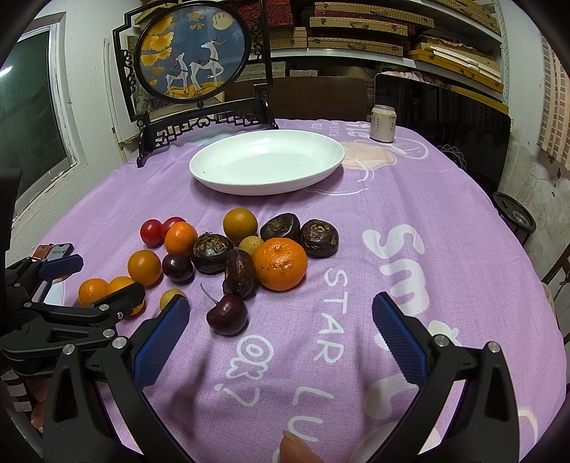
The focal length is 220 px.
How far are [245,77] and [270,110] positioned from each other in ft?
2.639

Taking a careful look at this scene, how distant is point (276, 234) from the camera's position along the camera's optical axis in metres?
0.205

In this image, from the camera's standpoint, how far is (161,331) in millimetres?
76

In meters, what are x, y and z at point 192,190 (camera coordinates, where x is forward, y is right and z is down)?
(0.323, -0.142, -0.068)

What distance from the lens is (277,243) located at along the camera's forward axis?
17.6 centimetres

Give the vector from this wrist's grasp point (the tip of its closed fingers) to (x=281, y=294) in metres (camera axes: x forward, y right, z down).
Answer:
(0.047, -0.001, 0.014)

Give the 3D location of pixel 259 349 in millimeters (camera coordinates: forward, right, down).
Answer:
(141, -16, 83)

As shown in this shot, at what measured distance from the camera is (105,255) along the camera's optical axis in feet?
0.720

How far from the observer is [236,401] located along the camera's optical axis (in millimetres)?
109

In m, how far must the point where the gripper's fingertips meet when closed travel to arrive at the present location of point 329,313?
0.053

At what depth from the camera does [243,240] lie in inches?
7.92

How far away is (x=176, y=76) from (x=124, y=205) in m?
0.363

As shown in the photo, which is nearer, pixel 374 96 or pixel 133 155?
pixel 374 96

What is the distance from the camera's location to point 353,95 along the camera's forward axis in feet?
3.150

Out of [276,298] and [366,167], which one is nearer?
[276,298]

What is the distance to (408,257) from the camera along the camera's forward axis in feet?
0.613

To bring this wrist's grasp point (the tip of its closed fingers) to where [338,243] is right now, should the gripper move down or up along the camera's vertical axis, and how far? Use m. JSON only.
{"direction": "up", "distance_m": 0.027}

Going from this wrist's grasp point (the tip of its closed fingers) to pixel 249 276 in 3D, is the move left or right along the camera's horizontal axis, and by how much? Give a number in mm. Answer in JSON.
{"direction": "left", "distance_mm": 25}

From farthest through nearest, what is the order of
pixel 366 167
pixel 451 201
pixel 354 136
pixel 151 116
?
pixel 151 116 > pixel 354 136 > pixel 366 167 > pixel 451 201

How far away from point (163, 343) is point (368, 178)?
0.333 meters

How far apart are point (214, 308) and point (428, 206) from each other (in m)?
0.284

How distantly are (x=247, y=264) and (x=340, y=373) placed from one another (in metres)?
0.105

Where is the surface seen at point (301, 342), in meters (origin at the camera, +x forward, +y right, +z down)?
(0.143, 0.014, 0.078)

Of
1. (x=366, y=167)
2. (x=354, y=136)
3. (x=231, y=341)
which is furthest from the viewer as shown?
(x=354, y=136)

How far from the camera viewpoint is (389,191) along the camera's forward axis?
284 mm

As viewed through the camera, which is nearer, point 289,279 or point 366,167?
point 289,279

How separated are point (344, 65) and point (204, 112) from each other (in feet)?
3.155
